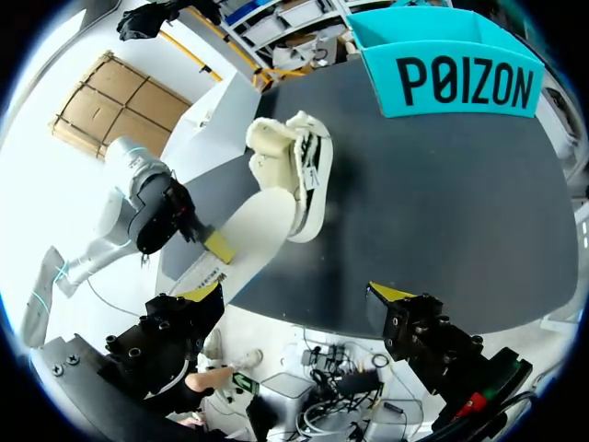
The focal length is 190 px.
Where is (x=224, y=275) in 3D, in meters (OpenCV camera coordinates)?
(-0.086, 0.068, 0.216)

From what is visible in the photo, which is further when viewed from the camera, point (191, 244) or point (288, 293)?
point (191, 244)

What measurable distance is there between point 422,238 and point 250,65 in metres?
2.441

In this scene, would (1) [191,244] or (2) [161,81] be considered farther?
(2) [161,81]

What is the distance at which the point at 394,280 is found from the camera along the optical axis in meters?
0.230

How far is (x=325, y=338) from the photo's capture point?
0.837 meters

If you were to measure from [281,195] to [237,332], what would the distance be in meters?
1.323

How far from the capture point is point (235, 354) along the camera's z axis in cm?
115.9

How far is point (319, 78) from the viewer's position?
46.5cm

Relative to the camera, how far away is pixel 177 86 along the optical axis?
1.225m

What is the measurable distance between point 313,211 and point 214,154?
377mm

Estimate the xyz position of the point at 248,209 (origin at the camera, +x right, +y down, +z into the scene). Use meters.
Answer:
(-0.067, -0.013, 0.274)

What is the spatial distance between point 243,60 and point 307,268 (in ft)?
8.176

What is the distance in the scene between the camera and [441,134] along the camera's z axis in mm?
243

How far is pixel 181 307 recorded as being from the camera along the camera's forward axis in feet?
0.218

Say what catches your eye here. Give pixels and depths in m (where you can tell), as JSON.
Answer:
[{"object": "shoe", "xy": [294, 166]}, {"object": "insole", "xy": [258, 234], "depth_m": 0.249}]

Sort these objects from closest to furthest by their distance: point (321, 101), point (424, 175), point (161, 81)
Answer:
1. point (424, 175)
2. point (321, 101)
3. point (161, 81)

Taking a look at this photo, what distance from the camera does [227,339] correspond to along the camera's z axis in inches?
48.64
